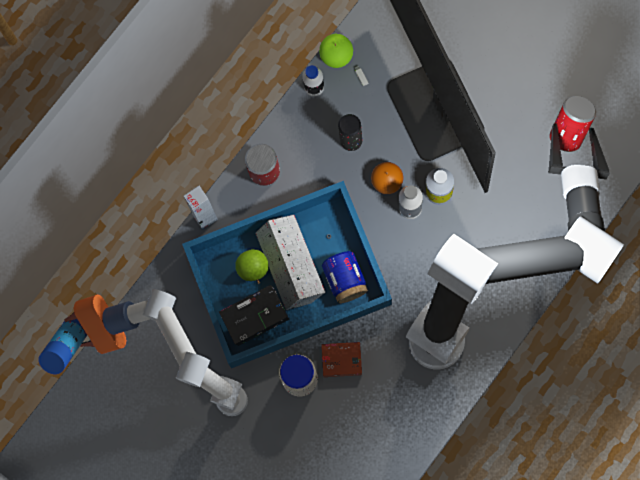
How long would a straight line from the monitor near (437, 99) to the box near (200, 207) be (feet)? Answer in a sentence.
Measured in 3D, the distance from the monitor near (437, 99) to the box near (200, 207) is 2.0 ft.

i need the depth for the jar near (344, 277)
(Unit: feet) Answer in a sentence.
The jar near (344, 277) has a depth from the camera of 12.6 ft.

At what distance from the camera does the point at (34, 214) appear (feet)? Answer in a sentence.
In camera coordinates, the point at (34, 214) has a depth of 13.6 ft.

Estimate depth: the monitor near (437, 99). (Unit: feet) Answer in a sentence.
Judging by eye, the monitor near (437, 99) is 13.0 ft from the camera.

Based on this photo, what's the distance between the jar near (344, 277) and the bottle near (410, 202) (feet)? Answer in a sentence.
distance from the jar near (344, 277) to the bottle near (410, 202) is roughly 0.7 ft

